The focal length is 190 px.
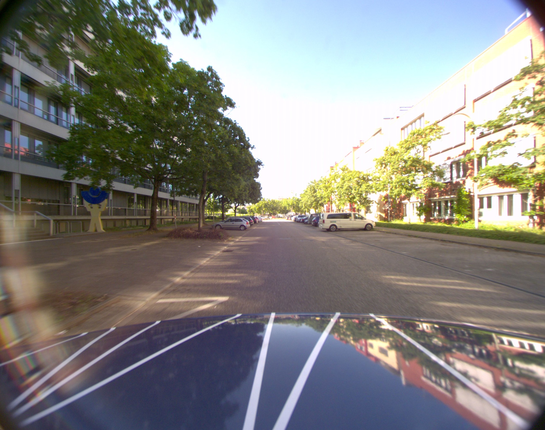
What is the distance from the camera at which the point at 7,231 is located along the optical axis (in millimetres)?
10014

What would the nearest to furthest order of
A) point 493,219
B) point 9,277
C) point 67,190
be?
1. point 9,277
2. point 493,219
3. point 67,190

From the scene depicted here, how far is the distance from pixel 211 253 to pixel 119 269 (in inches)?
136

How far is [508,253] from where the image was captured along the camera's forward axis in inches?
306

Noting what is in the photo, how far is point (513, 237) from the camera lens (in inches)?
390

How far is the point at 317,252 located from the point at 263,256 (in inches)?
94.1

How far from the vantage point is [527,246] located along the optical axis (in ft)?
29.5

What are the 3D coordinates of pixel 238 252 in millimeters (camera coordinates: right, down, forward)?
(-1620, 1668, 8973)

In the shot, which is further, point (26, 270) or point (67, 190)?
point (67, 190)

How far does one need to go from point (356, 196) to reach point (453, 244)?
1734 centimetres

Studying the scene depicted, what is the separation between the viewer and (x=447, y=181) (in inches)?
754

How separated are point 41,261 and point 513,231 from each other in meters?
21.9

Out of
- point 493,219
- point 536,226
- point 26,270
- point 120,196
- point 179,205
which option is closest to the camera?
point 26,270

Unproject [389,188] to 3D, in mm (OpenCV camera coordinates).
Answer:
(13070, -3203, 21546)

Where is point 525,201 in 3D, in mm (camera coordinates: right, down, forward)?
(20314, -1245, 15423)

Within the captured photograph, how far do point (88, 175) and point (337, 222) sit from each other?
17.6 m

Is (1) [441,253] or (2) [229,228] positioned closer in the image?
(1) [441,253]

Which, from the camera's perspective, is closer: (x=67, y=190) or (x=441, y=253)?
(x=441, y=253)

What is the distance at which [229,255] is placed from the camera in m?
8.47

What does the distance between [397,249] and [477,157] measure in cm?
793

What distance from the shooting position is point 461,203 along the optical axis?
1682 centimetres

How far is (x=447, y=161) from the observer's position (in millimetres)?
19414

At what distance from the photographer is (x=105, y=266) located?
6.02m
